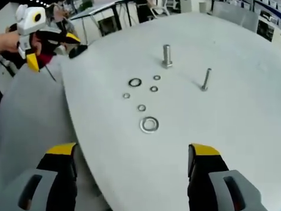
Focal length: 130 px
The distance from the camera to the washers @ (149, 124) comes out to 9 inches.
